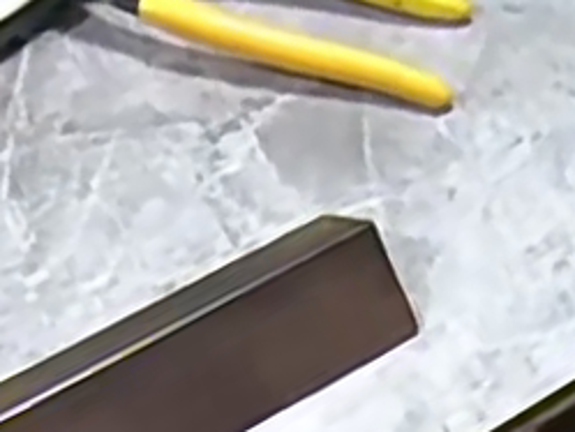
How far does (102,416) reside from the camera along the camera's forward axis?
0.347 meters

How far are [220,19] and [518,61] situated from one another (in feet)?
0.332

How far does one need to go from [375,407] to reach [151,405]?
66mm

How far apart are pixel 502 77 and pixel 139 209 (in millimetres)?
129

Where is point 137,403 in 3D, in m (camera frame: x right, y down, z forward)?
(-0.040, 0.049, 0.351)

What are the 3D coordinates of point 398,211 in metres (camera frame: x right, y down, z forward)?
(0.034, -0.001, 0.417)

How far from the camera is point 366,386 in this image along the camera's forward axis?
0.381 meters

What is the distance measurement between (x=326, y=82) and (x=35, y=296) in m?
0.120

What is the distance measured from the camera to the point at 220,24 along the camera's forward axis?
44.0 centimetres

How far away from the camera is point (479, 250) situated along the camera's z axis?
0.409 meters

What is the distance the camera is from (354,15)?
1.527 ft

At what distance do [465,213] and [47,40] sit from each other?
156 mm

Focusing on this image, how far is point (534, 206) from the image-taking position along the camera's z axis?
0.418 m

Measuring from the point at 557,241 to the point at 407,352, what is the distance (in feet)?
0.202

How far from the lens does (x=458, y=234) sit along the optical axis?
0.412m

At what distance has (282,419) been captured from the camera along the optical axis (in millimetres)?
373

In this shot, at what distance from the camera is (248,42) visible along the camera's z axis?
1.454ft

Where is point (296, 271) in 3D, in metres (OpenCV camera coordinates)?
(0.002, 0.016, 0.374)
